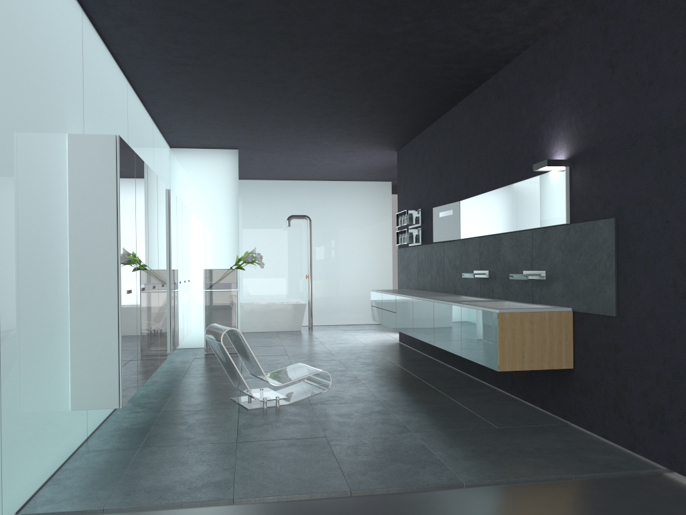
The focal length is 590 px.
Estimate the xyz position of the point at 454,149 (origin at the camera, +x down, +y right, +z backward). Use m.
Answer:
(-1.75, 1.61, -8.57)

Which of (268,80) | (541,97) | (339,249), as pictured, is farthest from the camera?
(339,249)

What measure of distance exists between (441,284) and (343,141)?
3409 millimetres

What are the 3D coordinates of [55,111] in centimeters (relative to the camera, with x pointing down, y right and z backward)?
(-119, -216, -446)

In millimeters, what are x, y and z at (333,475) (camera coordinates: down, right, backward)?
(1457, -69, -4233)

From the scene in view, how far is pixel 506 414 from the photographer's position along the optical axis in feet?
19.4

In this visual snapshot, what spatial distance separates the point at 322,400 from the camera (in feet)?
21.8

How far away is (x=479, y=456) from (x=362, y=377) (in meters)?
3.53

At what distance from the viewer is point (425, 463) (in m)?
4.46

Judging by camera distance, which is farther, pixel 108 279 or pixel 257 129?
pixel 257 129

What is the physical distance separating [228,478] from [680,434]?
318cm

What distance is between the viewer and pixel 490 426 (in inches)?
216

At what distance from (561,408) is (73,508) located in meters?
4.29

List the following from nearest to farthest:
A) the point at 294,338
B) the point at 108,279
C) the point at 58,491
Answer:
the point at 58,491, the point at 108,279, the point at 294,338

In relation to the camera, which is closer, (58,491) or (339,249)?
(58,491)

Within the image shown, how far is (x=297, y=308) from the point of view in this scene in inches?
558

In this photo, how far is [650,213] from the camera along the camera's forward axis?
4.42 m

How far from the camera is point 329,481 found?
4.12 metres

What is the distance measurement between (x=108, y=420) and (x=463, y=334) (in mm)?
3690

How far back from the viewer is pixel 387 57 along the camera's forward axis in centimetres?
653

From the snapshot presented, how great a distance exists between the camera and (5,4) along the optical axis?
355 centimetres

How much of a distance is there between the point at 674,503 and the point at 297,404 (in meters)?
3.76

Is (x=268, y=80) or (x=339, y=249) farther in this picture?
(x=339, y=249)
